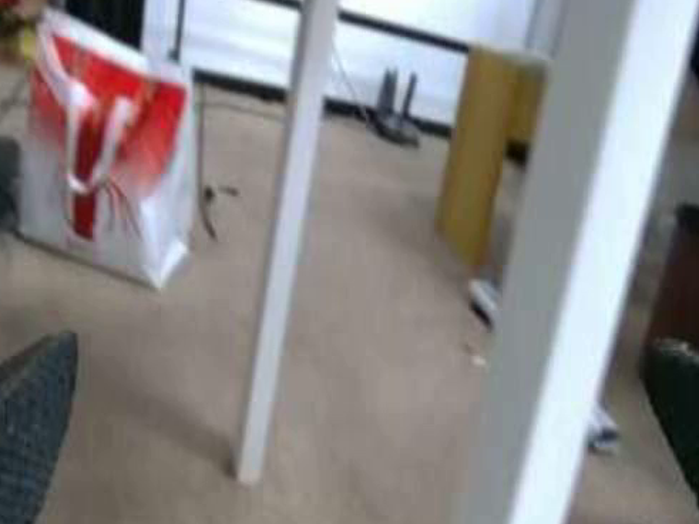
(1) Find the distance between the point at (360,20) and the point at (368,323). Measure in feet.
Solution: 5.4ft
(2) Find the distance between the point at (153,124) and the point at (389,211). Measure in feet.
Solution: 3.3ft
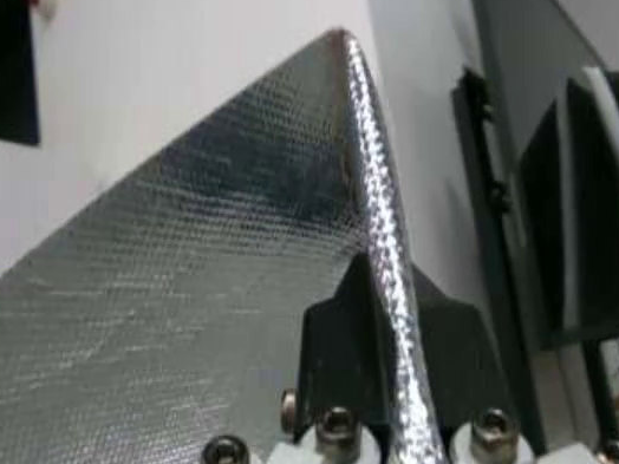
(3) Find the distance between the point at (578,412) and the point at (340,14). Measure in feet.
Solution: 2.6ft
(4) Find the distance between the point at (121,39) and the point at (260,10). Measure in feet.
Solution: 1.8ft
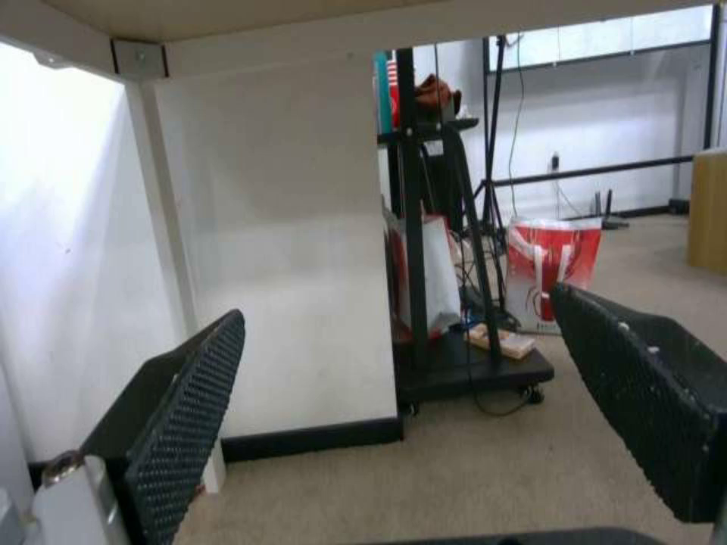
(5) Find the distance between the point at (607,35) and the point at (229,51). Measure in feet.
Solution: 8.8ft
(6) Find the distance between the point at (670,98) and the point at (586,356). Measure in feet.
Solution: 12.1ft
